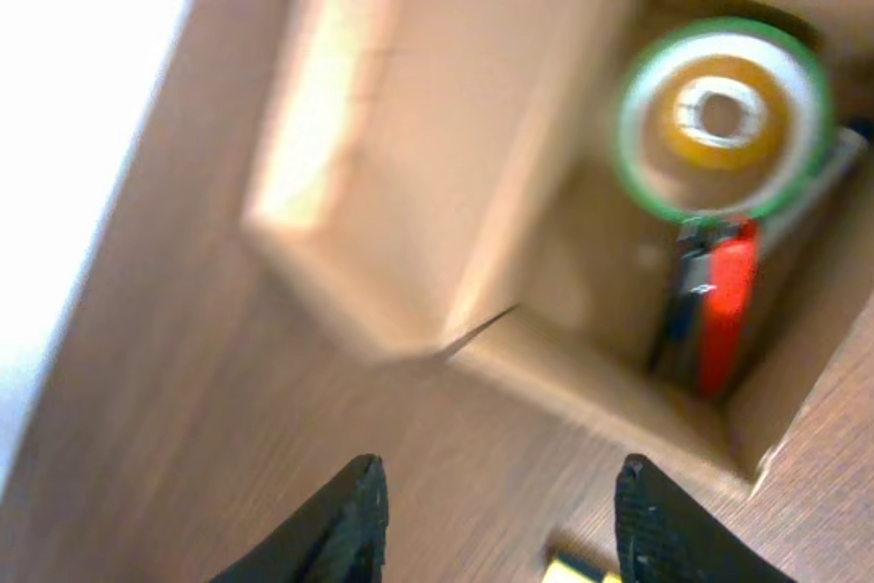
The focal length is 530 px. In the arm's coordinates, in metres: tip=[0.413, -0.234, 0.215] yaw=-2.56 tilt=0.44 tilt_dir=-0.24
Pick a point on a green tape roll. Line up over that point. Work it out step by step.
Green tape roll: pixel (738, 38)
Where the gripper would land: (622, 300)
Offset right in the picture ~ 0.051 m
Offset up in the picture ~ 0.126 m
Picture right, in the arm's axes = (cos(yaw), sin(yaw)) = (cos(-2.56), sin(-2.56)) = (-0.836, -0.549)
Picture up, in the arm's axes = (-sin(yaw), cos(yaw)) = (0.549, -0.836)
Move = offset right * picture right + offset up * picture up = 0.051 * (-0.836, -0.549) + 0.126 * (0.549, -0.836) = (0.027, -0.133) m
Target = tip + move = (0.413, -0.234) + (0.027, -0.133) = (0.440, -0.367) m
Distance to move = sqrt(0.027**2 + (-0.133)**2) = 0.136 m
Already lined up (within 0.02 m)? 0.136 >= 0.02, so no
